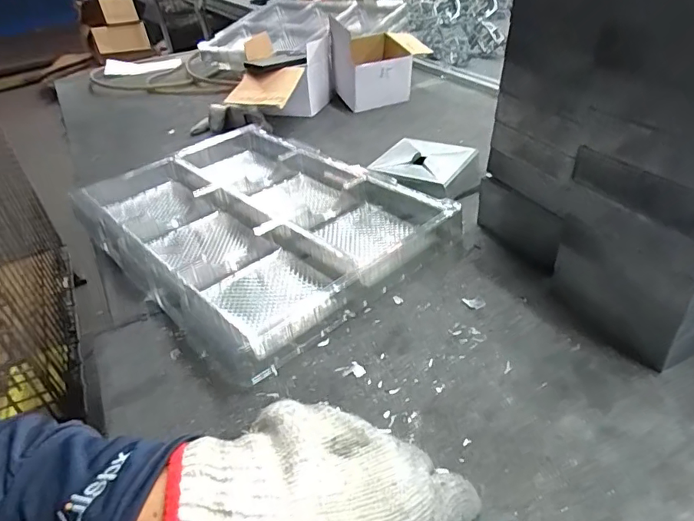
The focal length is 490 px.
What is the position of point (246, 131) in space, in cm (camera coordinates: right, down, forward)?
(-17.5, -22.5, 84.7)

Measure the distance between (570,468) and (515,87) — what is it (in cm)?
37.1

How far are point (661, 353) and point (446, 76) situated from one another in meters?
0.83

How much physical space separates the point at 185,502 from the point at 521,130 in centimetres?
47.8

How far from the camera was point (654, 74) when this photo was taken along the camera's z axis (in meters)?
0.35

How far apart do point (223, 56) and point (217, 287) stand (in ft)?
2.90

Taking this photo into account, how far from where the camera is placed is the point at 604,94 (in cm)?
39.5

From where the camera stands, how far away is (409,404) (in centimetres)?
42.8

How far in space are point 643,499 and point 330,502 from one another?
265mm

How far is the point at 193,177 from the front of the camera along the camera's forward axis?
79.0 cm

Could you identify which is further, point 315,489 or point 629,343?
point 629,343

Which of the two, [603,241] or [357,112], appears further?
[357,112]

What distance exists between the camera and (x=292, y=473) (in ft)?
0.70

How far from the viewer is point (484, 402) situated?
421mm

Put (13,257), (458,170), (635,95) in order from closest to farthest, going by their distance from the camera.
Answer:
(635,95)
(458,170)
(13,257)

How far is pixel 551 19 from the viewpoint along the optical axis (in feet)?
1.48

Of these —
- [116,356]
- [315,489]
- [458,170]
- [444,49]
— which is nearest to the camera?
[315,489]

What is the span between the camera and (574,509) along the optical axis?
13.46 inches

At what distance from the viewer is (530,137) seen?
20.51 inches

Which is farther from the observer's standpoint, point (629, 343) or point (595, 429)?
point (629, 343)

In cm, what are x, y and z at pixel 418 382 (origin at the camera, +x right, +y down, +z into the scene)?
(6.5, 11.1, 44.5)

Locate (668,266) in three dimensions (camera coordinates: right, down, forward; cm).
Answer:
(25.6, 0.5, 39.0)

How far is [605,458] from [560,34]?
0.36 meters
